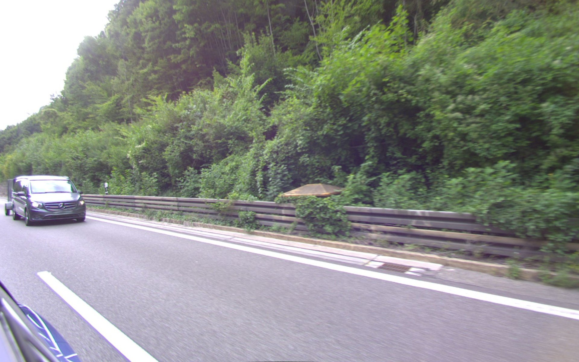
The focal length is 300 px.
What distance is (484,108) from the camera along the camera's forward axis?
19.8 ft

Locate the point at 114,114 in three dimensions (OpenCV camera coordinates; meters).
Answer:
(-20.80, -7.78, 36.67)

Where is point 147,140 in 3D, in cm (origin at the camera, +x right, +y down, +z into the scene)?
(-731, -204, 1595)

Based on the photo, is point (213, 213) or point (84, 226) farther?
point (84, 226)

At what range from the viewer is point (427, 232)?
559 cm

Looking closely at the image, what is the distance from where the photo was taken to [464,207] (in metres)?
5.22

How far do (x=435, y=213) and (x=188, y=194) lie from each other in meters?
10.3

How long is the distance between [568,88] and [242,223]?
7.95 meters

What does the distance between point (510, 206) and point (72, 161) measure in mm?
27163

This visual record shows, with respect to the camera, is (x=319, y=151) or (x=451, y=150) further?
(x=319, y=151)

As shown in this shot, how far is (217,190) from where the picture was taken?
11.1 m

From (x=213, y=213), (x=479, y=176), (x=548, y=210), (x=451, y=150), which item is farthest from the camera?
(x=213, y=213)

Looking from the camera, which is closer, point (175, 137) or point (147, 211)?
point (147, 211)

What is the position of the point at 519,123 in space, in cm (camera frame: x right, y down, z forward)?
(449, -105, 576)

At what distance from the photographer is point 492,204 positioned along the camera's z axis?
4941mm

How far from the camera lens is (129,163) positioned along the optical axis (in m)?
19.5

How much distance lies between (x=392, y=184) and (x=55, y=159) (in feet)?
103

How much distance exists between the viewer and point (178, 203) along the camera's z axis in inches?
455

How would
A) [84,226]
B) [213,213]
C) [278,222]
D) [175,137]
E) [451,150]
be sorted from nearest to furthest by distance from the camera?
[451,150]
[278,222]
[213,213]
[84,226]
[175,137]

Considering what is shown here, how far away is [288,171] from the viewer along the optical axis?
32.9 ft

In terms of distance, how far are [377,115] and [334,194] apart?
219 centimetres

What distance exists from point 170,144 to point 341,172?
390 inches

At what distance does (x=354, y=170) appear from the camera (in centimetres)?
863
